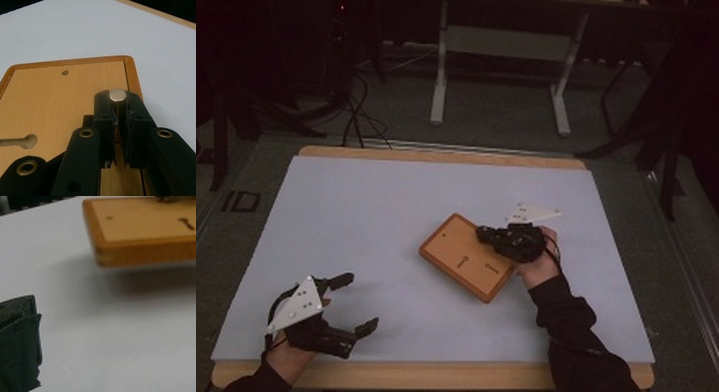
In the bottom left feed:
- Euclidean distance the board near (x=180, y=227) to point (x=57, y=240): 217 mm.
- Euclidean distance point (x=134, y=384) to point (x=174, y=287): 135 mm.
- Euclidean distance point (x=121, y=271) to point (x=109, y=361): 139 mm.
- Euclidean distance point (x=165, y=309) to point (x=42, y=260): 169 mm.
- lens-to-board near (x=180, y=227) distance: 244 mm.
